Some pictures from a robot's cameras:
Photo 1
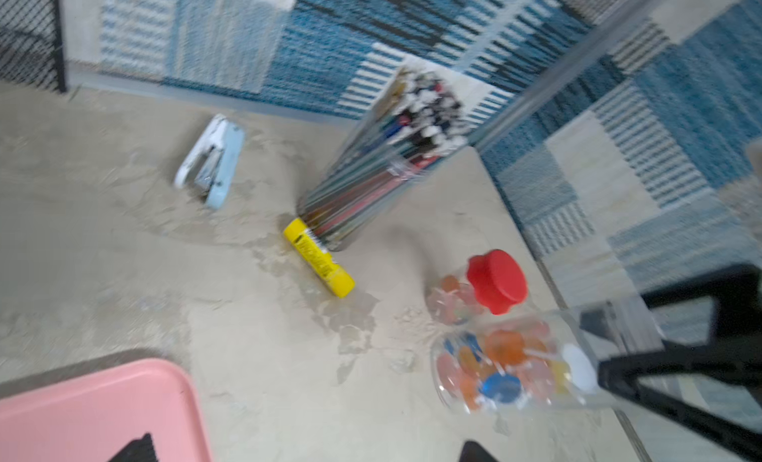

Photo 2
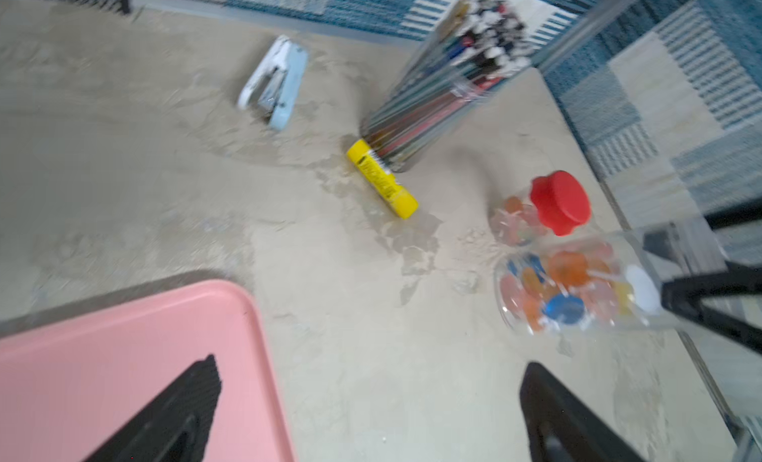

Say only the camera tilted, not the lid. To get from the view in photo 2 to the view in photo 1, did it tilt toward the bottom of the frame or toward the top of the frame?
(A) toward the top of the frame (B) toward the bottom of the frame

(A)

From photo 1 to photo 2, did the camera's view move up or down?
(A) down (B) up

(A)

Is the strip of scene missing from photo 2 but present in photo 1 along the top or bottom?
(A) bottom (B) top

(B)

